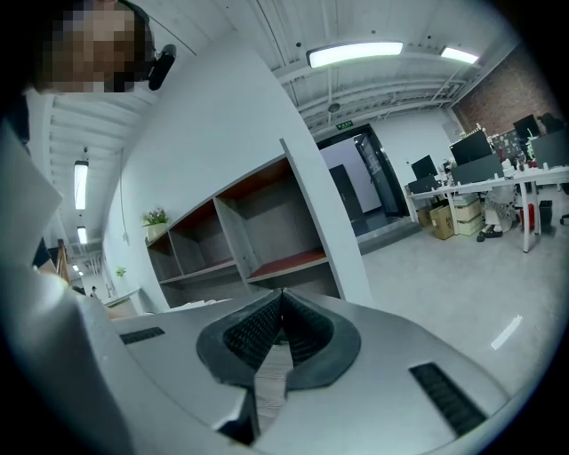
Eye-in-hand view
How far does the camera sit from the spot at (293, 136)? roughly 42.9 centimeters
Tell me the distance between the shelf @ (267, 227) and the spot at (402, 247). roughly 265.3 centimeters
From the camera, how far is the shelf @ (267, 227)? roughly 48.1 centimeters
Roughly how much farther back than the spot at (327, 319) is the spot at (402, 247)? roughly 188.4 centimeters
Depth estimate for the spot at (188, 145), please. roughly 56.4 centimeters
